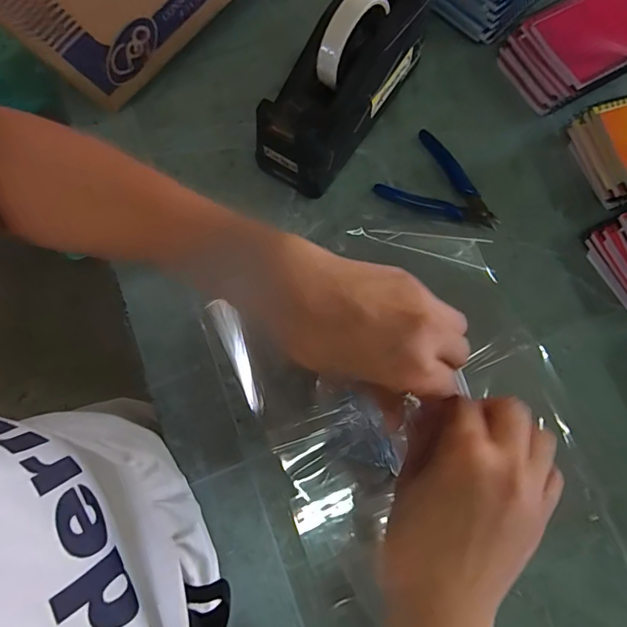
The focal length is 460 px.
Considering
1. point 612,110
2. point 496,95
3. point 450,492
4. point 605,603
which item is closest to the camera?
point 450,492

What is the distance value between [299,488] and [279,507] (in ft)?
0.074

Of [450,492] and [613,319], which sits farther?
[613,319]

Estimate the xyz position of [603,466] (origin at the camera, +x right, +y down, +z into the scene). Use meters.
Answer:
(0.263, 0.138, 0.403)

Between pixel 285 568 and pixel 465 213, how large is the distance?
36.6cm

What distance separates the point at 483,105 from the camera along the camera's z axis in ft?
1.626

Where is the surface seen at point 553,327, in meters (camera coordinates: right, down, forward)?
(0.230, 0.014, 0.427)

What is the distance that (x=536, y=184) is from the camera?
1.546 feet

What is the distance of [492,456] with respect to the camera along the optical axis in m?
0.207

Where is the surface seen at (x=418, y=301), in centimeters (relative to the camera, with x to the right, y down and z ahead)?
(5.1, -0.6, 22.0)

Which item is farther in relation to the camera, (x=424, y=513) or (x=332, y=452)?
(x=332, y=452)

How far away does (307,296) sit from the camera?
221 millimetres

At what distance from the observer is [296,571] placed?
38.8cm

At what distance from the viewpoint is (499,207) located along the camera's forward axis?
463 mm

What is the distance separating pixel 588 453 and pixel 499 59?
421mm

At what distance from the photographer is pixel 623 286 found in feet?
1.362

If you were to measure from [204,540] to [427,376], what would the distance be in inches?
9.80

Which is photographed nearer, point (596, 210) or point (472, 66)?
point (596, 210)

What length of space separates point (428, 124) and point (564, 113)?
0.152 metres

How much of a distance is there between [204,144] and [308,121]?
0.459 feet

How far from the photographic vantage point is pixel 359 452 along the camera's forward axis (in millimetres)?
402

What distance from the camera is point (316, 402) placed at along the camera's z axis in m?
0.416

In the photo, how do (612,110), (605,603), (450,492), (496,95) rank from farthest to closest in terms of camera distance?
(496,95), (612,110), (605,603), (450,492)
